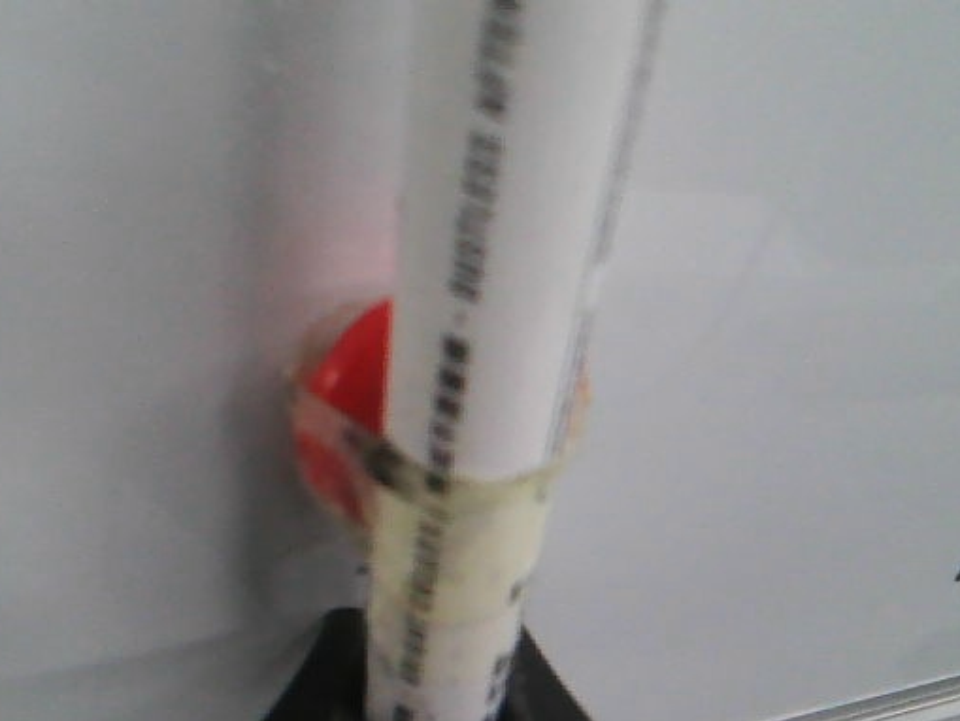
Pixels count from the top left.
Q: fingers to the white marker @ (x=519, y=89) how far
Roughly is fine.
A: About 8 cm from the white marker @ (x=519, y=89).
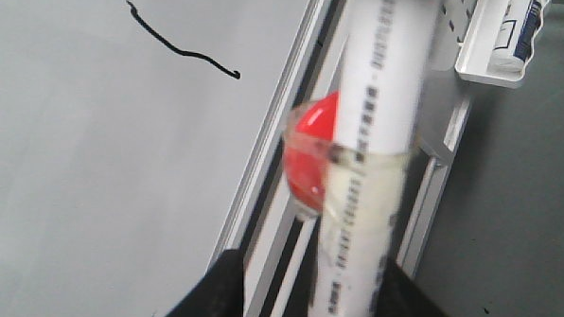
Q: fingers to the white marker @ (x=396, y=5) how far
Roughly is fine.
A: About 7 cm from the white marker @ (x=396, y=5).
